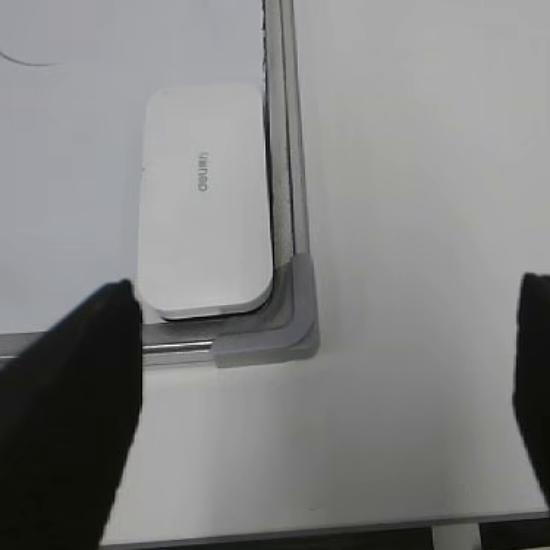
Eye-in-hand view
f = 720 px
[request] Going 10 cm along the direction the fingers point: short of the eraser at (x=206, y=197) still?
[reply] Yes
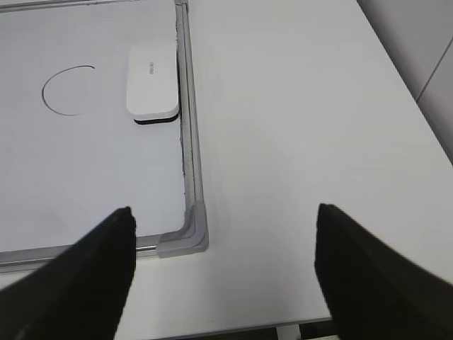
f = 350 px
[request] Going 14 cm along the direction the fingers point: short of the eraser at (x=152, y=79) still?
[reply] Yes
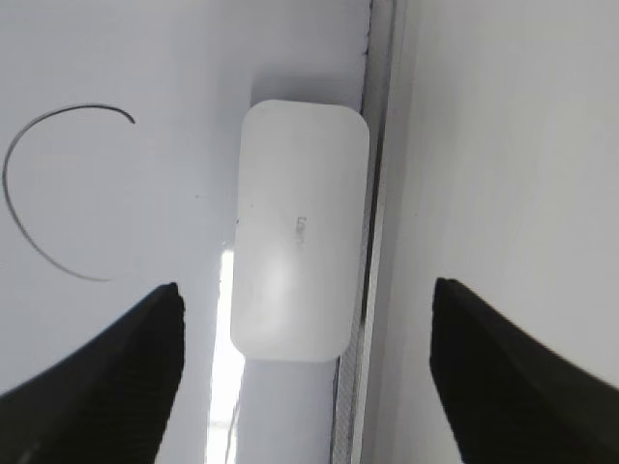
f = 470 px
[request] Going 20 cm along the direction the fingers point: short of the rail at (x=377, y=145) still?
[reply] No
